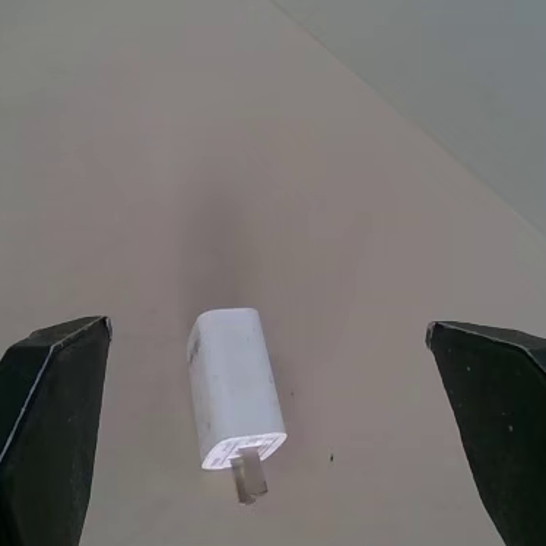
Reading the picture upward from its lower edge, which comes last, the charger or the metal prongs?
Answer: the charger
If this picture were rotated 90 degrees clockwise, which of the metal prongs or the charger would be further left?
Answer: the metal prongs
